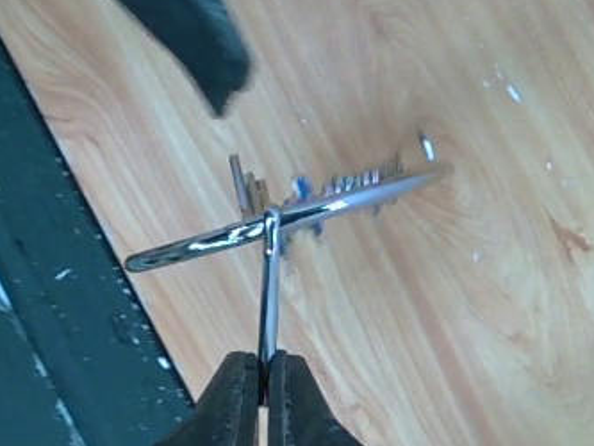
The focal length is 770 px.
[request] At what distance from the camera does pixel (75, 214) appear?
[reply] Close to 15.7 in.
[request] what is distance of pixel (115, 241) to the camera
[reply] Roughly 15.6 in from the viewpoint.
[request] Hey, which is nearer the camera, pixel (107, 2) or pixel (236, 70)?
[reply] Going with pixel (236, 70).
[request] Can you measure pixel (345, 29) to pixel (107, 2)?
[reply] Straight line: 4.8 in.
[request] what depth is pixel (47, 405) at
[reply] That's 15.8 in.
[request] How far does the camera sit from pixel (11, 263)?
[reply] Maybe 15.8 in.
[request] What's the straight distance from pixel (75, 214) over to pixel (236, 70)?
[reply] About 11.7 in.
